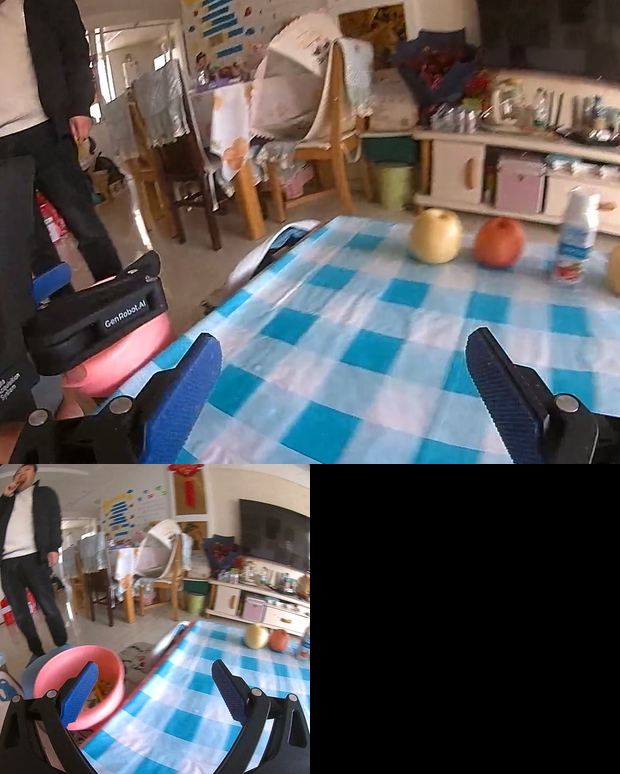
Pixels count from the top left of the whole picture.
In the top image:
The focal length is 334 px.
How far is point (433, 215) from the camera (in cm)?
46.2
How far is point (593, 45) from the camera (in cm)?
102.0
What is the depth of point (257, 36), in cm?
194.7
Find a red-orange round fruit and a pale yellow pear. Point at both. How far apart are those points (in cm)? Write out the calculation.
Red-orange round fruit: at (499, 241), depth ≈ 42.8 cm
Pale yellow pear: at (436, 228), depth ≈ 45.3 cm
Offset in the image plane ≈ 8.8 cm
Depth offset = 45.3 − 42.8 = 2.5 cm
Total distance = √(offset in the image plane² + depth offset²) = √(8.8² + 2.5²) = 9.1 cm
